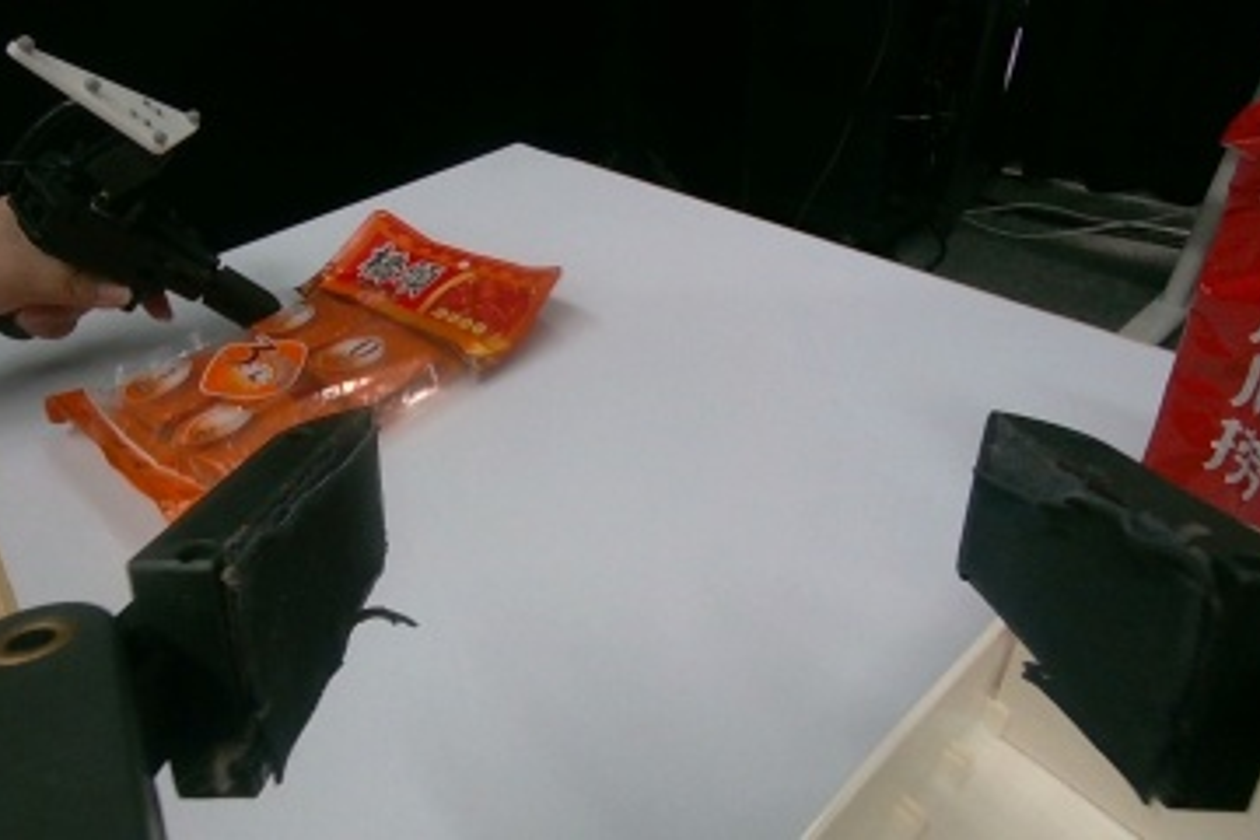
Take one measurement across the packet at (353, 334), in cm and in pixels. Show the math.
Real size ≈ 24.0 cm
Opposite edges: (117, 468), (492, 256)
Size in the image = √((492 − 117)² + (468 − 256)²) = 431 px
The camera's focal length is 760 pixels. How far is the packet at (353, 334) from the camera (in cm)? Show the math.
Depth = focal length × real size / size in the image = 760 × 24.0 / 431 = 42.3 cm
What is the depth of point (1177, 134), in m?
1.790
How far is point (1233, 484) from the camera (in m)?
0.199
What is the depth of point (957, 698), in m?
0.217
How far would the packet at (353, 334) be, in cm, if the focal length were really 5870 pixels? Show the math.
Depth = focal length × real size / size in the image = 5870 × 24.0 / 431 = 326.9 cm
